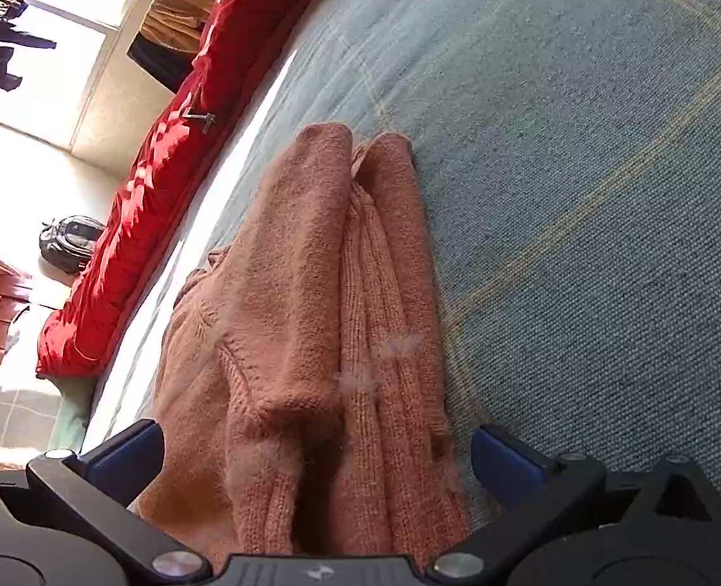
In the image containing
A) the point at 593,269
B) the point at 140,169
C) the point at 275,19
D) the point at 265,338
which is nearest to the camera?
the point at 593,269

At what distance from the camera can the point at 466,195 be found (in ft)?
0.643

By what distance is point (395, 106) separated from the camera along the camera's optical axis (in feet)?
0.890

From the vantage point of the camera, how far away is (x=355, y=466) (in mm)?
138

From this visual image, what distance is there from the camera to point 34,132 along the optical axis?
227.5cm

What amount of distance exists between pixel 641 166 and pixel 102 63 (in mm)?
2701

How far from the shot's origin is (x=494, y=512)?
0.131 m

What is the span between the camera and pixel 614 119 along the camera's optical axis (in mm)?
145

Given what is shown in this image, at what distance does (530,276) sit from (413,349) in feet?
0.158

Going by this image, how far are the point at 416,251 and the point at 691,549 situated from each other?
6.22 inches

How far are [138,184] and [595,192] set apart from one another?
3.402 ft

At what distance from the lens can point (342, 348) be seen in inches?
6.48

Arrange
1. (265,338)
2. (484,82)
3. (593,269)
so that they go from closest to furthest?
(593,269) < (265,338) < (484,82)

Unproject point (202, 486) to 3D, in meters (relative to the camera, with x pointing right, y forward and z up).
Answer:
(-0.069, 0.192, -0.085)

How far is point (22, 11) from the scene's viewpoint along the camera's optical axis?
5.386 feet

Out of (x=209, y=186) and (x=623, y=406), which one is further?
(x=209, y=186)

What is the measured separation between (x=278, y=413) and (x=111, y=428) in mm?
787

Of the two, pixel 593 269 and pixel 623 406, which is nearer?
pixel 623 406

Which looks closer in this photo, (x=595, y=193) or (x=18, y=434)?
(x=595, y=193)

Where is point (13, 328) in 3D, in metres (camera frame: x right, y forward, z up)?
(-1.222, 1.373, -0.113)

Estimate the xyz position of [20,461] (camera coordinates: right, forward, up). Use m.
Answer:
(-0.963, 1.056, -0.475)

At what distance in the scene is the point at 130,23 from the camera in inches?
77.94

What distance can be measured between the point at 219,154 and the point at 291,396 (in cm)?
72.7
